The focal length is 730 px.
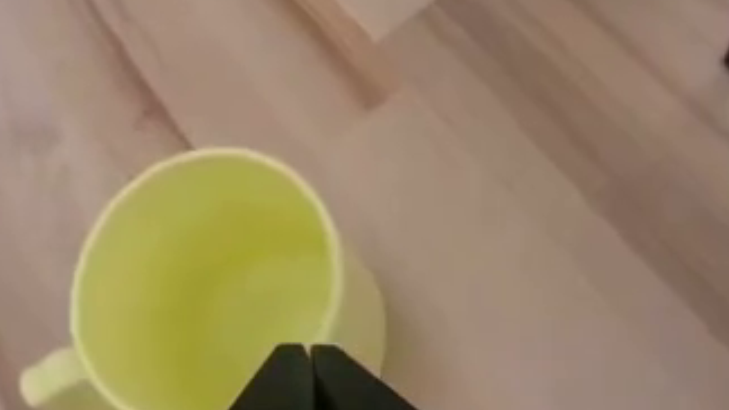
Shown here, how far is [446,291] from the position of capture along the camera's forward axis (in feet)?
0.928

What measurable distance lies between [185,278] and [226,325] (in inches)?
1.06

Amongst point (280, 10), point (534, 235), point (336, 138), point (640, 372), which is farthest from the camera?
point (280, 10)

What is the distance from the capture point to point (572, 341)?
0.878ft

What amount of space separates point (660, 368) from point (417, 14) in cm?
17.4

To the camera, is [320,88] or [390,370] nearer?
[390,370]

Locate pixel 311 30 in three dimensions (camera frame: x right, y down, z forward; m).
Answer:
(-0.026, -0.080, 0.341)

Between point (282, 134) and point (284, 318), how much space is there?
0.087m

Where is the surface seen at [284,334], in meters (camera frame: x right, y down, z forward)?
(-0.032, 0.051, 0.281)

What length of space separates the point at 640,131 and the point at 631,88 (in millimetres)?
18

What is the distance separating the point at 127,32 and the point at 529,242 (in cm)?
22.6

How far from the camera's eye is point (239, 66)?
0.343m

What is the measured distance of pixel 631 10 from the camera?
31.1 cm

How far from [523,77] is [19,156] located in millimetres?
244

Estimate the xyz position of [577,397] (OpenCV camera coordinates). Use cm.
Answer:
(7.2, 6.7, 26.0)

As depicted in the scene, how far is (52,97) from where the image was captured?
0.362m

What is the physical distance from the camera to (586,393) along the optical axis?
260 mm

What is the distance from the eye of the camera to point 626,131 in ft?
0.960

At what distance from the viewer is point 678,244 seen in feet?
0.896

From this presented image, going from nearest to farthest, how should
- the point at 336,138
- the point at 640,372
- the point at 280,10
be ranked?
the point at 640,372
the point at 336,138
the point at 280,10

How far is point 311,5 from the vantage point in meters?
0.346

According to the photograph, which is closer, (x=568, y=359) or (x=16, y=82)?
(x=568, y=359)
